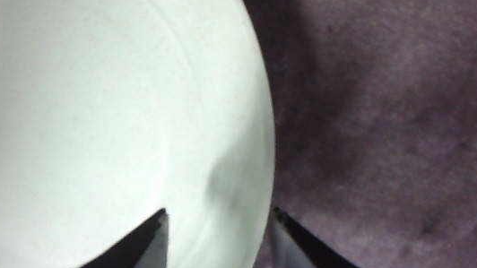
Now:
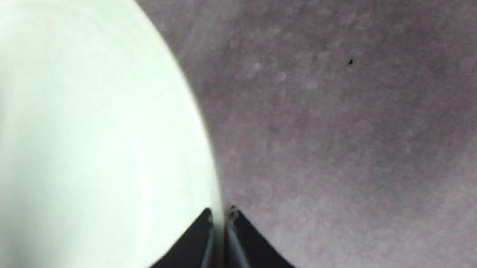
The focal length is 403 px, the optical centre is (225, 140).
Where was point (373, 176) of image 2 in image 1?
out of view
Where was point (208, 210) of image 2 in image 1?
on the gripper
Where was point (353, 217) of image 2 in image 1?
out of view
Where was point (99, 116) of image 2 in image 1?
out of view
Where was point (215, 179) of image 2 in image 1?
moved
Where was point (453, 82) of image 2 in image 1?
out of view
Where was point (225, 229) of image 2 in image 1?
on the gripper
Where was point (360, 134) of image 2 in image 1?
out of view
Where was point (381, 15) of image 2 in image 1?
out of view
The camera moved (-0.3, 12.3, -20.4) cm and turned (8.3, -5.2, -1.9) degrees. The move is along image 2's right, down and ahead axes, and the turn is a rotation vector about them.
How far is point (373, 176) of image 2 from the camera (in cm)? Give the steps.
In image 1: out of view, so can't triangulate
Depth by eye ≈ 30.7 cm
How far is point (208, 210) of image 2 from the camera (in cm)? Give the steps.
In image 1: it moves with the camera, so can't triangulate
Depth by eye ≈ 12.8 cm
